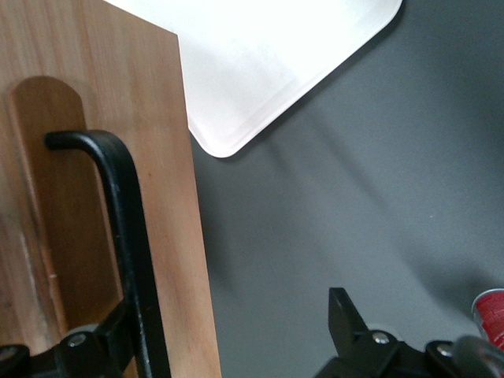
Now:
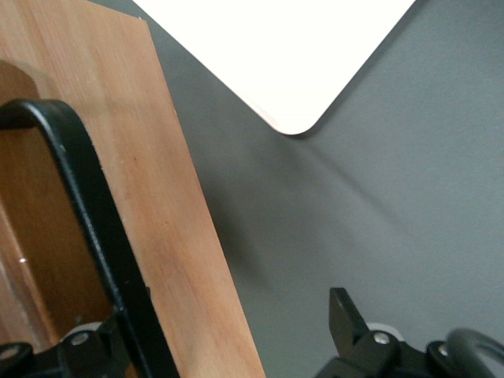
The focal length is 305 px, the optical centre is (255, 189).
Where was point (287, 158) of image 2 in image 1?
[211, 175]
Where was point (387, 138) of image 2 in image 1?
[292, 178]
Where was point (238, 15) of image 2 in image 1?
[189, 39]
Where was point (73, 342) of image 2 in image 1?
on the gripper
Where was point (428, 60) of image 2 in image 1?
[332, 124]
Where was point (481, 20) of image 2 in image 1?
[373, 105]
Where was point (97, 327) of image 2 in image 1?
on the gripper
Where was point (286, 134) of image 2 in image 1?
[213, 154]
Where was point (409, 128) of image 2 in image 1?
[309, 175]
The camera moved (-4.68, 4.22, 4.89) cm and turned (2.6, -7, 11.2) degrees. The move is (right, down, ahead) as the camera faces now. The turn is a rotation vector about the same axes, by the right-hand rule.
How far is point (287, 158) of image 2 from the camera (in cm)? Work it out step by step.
In image 1: (211, 175)
Lens distortion: small
Corrected for the turn = (211, 175) rotated by (-2.6, 7, -11.2) degrees = (248, 194)
Shift in x = 248 - 287 = -39 px
Pixels from centre = 248 - 255 = -7 px
Depth = (focal length * move right - pixels from centre * move ahead) / shift = (305 * (-4.68) - (-7) * 4.89) / (-39) = (-1427.4 - (-34.23)) / (-39) = -1393.17 / (-39) = 35.7 cm
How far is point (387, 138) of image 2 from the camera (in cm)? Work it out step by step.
In image 1: (292, 178)
Lens distortion: small
Corrected for the turn = (292, 178) rotated by (-2.6, 7, -11.2) degrees = (329, 181)
Shift in x = 329 - 387 = -58 px
Pixels from centre = 329 - 255 = 74 px
Depth = (focal length * move right - pixels from centre * move ahead) / shift = (305 * (-4.68) - 74 * 4.89) / (-58) = (-1427.4 - 361.86) / (-58) = -1789.26 / (-58) = 30.8 cm
